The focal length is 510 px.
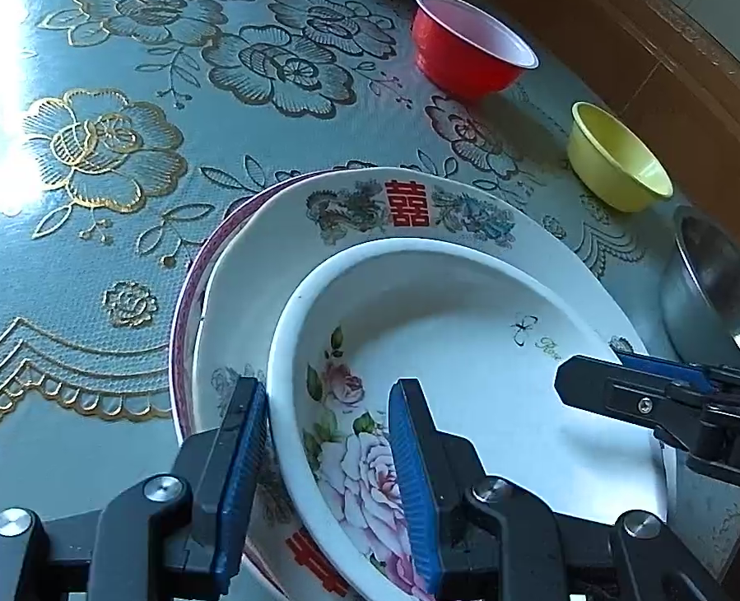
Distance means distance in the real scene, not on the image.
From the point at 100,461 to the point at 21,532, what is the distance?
0.087m

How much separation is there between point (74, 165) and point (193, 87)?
96mm

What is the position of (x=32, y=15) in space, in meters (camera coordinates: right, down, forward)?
(-0.224, -0.188, 0.242)

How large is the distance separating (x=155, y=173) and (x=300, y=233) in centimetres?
9.1

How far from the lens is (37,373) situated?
145 mm

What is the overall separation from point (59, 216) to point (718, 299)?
18.54 inches

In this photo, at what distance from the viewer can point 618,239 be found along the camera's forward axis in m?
0.376

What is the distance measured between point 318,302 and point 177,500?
0.292ft

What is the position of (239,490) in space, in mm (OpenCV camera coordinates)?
(-23, 35, 85)

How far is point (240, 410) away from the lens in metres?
0.108

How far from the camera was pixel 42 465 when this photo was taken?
0.131 m

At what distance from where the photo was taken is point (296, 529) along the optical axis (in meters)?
0.116

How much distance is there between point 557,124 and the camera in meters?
0.465

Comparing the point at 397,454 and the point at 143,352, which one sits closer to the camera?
the point at 397,454

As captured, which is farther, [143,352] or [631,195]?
[631,195]

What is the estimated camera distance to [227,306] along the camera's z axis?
14.5 cm

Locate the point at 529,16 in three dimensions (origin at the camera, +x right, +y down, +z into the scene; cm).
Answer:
(50.6, -84.8, 131.4)

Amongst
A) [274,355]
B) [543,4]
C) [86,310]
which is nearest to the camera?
[274,355]

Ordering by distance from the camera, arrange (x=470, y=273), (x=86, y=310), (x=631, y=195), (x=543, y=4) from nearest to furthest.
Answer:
1. (x=86, y=310)
2. (x=470, y=273)
3. (x=631, y=195)
4. (x=543, y=4)

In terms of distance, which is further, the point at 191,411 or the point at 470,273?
the point at 470,273

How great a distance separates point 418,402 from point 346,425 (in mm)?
49

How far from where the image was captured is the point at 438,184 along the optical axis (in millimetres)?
225

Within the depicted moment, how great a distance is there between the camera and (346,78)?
0.337 meters
